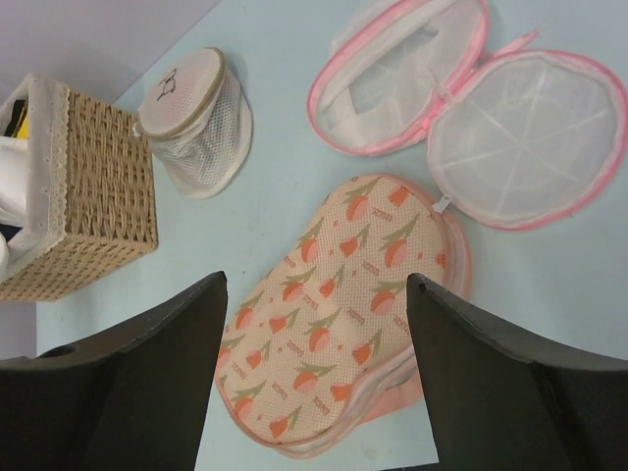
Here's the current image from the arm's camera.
the spot at pixel (269, 372) distance from the spot at pixel (486, 416) (millimeters): 364
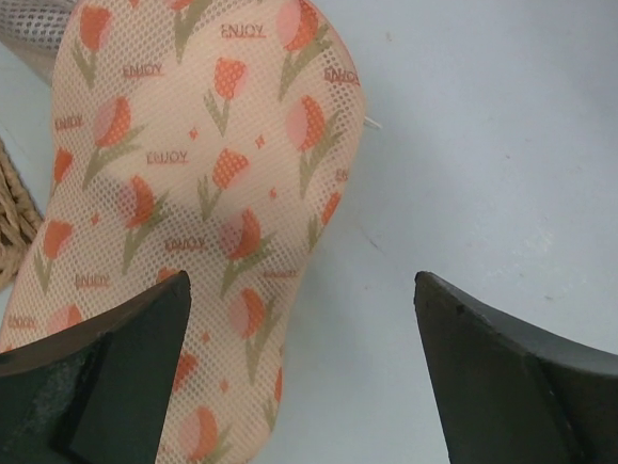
the spot at pixel (527, 390) distance from the spot at pixel (61, 350) (millimeters): 89
